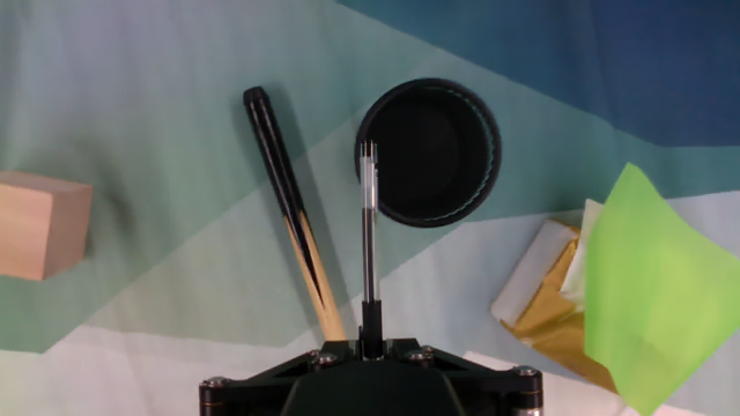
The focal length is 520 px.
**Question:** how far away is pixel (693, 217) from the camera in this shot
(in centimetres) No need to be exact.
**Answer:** 44

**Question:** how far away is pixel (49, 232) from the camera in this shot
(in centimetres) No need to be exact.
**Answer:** 34

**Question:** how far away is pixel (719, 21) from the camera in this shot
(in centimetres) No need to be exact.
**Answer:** 41

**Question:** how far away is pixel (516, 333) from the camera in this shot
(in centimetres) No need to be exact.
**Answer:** 39

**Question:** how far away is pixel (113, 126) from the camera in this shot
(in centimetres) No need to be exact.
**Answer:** 39

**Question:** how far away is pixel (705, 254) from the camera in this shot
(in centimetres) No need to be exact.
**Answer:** 39

